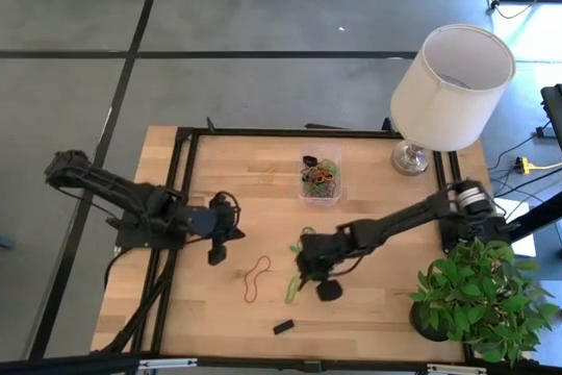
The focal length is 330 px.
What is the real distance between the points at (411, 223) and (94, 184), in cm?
68.2
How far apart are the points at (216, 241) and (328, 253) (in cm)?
27.7
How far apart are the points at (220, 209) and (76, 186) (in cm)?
34.0
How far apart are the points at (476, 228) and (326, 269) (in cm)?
41.5
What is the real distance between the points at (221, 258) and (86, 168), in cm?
35.0
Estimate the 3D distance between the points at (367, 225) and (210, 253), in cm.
37.7
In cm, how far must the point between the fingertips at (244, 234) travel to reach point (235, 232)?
3.7
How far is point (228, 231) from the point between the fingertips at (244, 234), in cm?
7.5
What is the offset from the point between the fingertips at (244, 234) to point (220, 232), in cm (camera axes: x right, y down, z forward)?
-4.4, -1.6, -7.8
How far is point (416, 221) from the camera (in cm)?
69.7
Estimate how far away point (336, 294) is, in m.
0.83
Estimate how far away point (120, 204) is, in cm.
85.0
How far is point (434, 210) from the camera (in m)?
0.68
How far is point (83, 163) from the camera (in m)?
0.72
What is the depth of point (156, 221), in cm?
70.8
